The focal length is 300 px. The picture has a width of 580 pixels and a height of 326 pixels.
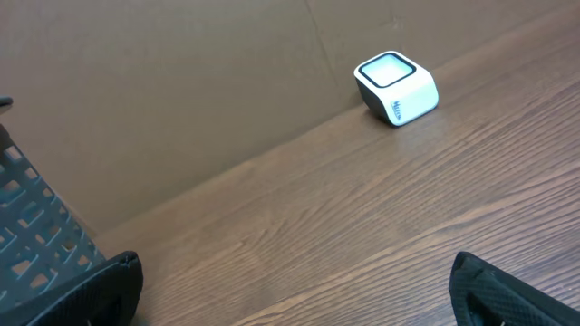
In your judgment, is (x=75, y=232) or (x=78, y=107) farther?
(x=78, y=107)

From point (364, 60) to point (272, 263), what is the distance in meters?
0.44

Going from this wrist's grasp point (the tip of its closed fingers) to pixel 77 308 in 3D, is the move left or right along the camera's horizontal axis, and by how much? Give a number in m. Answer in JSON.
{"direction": "left", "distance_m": 0.049}

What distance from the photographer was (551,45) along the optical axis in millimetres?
482

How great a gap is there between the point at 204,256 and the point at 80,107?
0.40 m

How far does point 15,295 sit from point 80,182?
50.1 cm

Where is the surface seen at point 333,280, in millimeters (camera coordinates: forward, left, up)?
(294, -42, -116)

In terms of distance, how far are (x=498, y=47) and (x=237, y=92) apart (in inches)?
20.32

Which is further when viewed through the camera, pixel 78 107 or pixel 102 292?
pixel 78 107

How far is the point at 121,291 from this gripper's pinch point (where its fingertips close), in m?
0.05

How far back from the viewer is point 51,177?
621 mm

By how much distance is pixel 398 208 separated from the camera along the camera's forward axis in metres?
0.34

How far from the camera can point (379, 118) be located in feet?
1.75

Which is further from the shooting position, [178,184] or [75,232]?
[178,184]

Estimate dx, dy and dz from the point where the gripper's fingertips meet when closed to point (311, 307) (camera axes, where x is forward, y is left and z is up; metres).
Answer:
(0.184, -0.020, -0.103)

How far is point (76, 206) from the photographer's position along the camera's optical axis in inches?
25.84

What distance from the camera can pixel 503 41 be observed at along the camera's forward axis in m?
0.58

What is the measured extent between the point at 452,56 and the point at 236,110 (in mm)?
469

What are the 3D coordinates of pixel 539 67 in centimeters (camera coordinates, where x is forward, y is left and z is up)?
(44.5, -38.0, 14.7)

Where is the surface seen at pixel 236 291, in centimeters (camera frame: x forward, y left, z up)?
(33.9, 6.3, -14.7)

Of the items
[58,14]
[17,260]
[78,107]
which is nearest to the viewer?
[17,260]

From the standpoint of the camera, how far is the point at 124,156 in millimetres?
621

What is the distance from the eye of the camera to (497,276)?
7.2cm

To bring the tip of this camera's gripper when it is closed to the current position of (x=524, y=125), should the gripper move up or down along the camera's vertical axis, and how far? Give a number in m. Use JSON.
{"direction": "up", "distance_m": 0.081}

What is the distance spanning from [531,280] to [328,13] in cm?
50.9

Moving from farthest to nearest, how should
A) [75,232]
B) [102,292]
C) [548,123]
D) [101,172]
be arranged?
[101,172] → [548,123] → [75,232] → [102,292]

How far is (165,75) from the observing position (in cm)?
56.2
